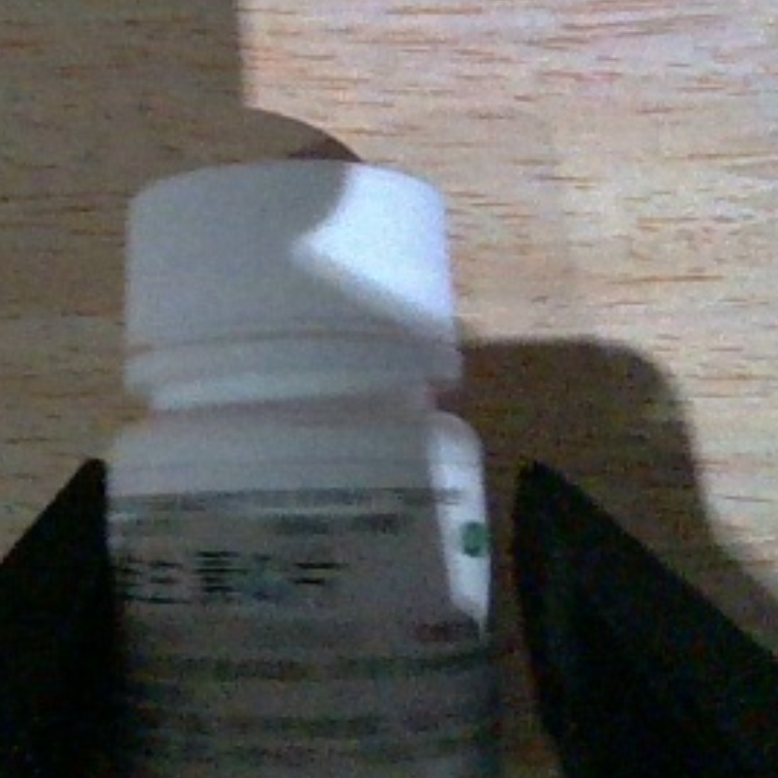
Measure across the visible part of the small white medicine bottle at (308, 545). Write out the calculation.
Actual size ≈ 2.7 cm
Endpoints: (111, 545), (486, 545)
Apparent size = 486 − 111 = 375 px
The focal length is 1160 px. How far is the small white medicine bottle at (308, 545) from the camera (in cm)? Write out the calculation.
Distance = focal length × actual size ÷ apparent size = 1160 × 2.7 ÷ 375 = 8.4 cm
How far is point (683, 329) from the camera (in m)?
0.110
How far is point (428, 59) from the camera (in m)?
0.114
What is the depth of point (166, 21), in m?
0.114
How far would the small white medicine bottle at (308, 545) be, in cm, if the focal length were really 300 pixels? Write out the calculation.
Distance = focal length × actual size ÷ apparent size = 300 × 2.7 ÷ 375 = 2.2 cm
